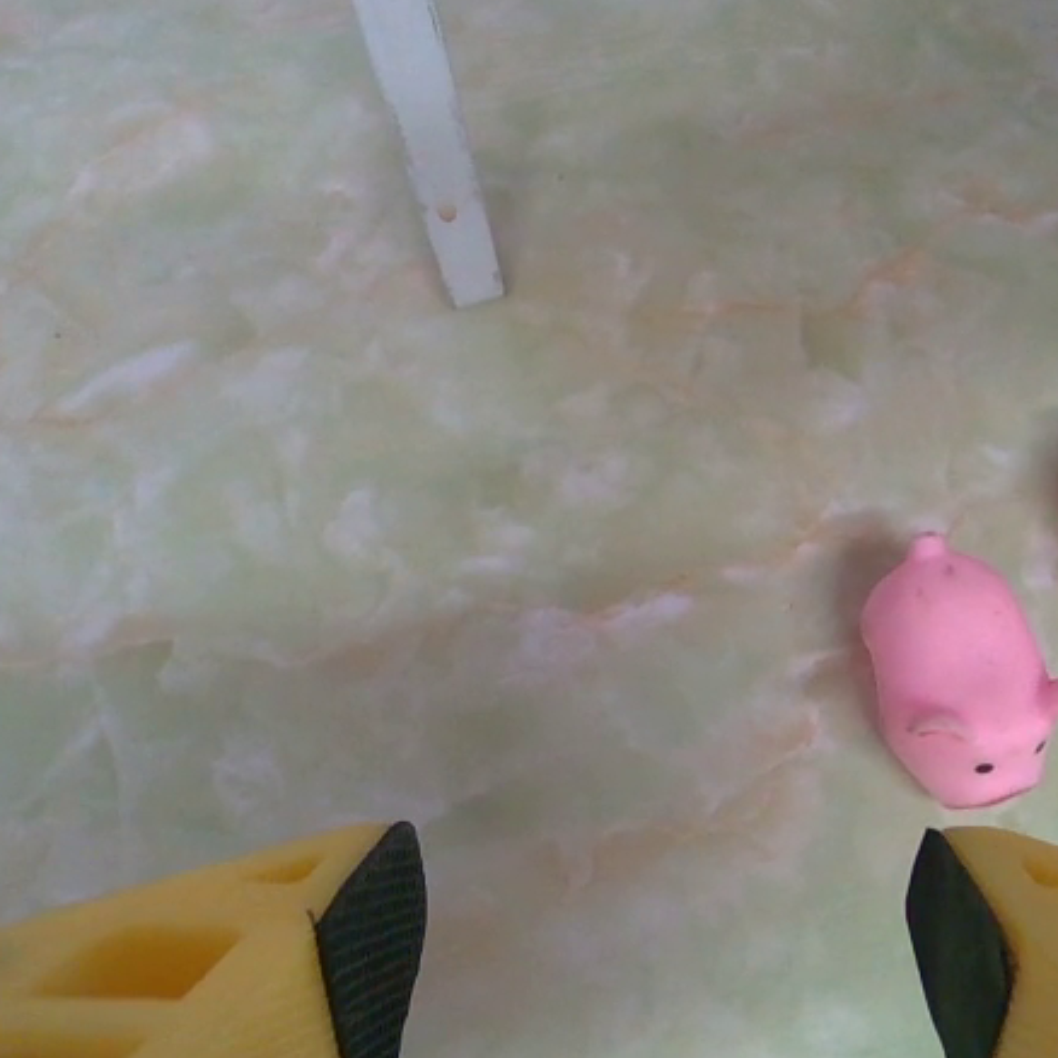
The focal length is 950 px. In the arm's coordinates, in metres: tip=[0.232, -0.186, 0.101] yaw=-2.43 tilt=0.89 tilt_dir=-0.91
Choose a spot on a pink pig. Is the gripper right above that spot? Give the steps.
Pink pig: pixel (974, 704)
Going straight down, the gripper lands at: (642, 848)
Offset right in the image ≈ 0.056 m
Offset up in the image ≈ 0.024 m
Image right, in the arm's axes = (cos(yaw), sin(yaw)) = (cos(-2.43), sin(-2.43)) = (-0.757, -0.653)
Image up, in the arm's axes = (-sin(yaw), cos(yaw)) = (0.653, -0.757)
Move = offset right · image right + offset up · image up = 0.056 · (-0.757, -0.653) + 0.024 · (0.653, -0.757) = (-0.027, -0.055) m
New position = tip + move = (0.232, -0.186) + (-0.027, -0.055) = (0.205, -0.241) m
Length of the move = √((-0.027)² + (-0.055)²) = 0.061 m
Lined up (within 0.02 m)? 0.061 ≥ 0.02, so no
